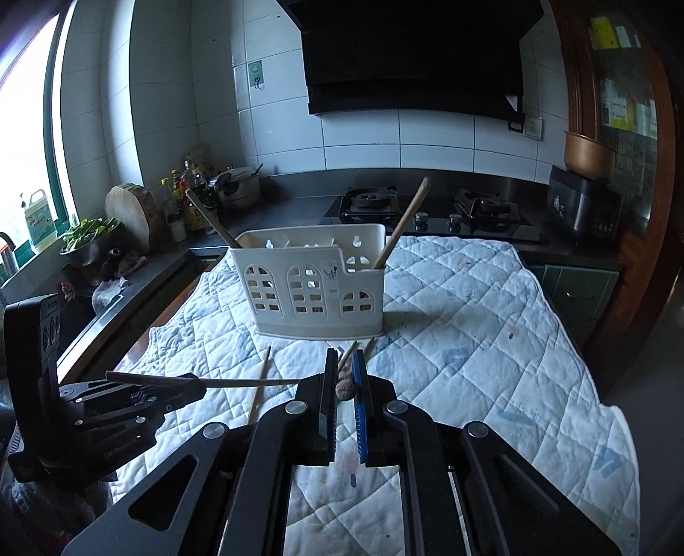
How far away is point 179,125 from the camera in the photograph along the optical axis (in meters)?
0.89

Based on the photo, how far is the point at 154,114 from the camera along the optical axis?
71.7 centimetres

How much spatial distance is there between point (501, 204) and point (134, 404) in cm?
102.5

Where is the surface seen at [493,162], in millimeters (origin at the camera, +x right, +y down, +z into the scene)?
(669, -565, 917)

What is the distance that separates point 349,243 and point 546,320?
350 mm

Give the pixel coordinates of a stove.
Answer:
(428, 210)

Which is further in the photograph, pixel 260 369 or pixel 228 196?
pixel 228 196

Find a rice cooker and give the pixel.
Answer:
[586,210]

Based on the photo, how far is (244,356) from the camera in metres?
0.35

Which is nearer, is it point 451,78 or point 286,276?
point 286,276

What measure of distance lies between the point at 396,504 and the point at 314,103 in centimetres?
118.3

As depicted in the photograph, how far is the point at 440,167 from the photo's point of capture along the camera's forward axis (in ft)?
3.24

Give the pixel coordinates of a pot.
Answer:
[240, 184]

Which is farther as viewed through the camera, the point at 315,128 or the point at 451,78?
the point at 315,128

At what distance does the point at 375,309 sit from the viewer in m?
0.34

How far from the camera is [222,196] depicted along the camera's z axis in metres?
0.99

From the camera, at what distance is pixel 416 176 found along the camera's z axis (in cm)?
101.5

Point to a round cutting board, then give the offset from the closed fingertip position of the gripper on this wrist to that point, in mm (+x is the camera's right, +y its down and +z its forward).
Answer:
(128, 214), offset (-761, -312, 557)

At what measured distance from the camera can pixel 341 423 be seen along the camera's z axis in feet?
0.85

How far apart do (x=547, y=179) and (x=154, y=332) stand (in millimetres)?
1520

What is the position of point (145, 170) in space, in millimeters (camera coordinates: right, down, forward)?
(-795, -491, 771)
